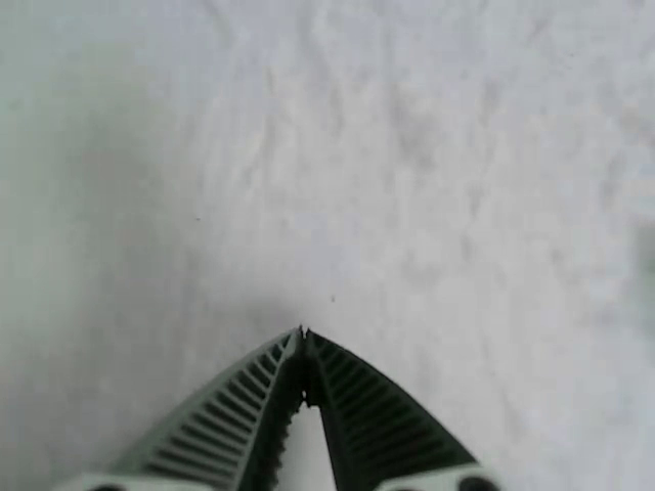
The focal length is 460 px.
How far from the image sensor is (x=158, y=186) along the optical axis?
170 millimetres

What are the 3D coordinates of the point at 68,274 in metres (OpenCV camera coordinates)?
(-0.088, 0.013, 0.166)

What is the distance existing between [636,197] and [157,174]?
18.0cm

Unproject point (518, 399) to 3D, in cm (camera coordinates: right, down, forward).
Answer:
(6.9, 5.5, 16.1)

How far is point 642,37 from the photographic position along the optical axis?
0.185m

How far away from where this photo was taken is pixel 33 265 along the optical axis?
16.6 cm

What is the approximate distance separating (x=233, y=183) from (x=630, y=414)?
158mm

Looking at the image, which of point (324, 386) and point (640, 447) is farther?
point (640, 447)

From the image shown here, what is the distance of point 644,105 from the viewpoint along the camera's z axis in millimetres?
183

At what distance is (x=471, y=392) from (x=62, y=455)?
0.139 metres

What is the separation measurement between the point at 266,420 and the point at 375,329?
0.256ft

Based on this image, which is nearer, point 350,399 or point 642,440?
point 350,399

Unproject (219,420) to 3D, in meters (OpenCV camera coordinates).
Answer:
(-0.019, 0.035, 0.089)

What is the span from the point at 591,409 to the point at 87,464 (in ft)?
0.552

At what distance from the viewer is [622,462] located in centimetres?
15.1

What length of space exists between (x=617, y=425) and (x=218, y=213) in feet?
0.507

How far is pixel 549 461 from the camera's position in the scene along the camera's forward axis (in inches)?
6.21

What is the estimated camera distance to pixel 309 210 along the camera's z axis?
17.1cm

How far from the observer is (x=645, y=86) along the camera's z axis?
18.5 cm

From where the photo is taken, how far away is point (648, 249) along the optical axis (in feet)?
0.566

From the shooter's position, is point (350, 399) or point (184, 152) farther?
point (184, 152)
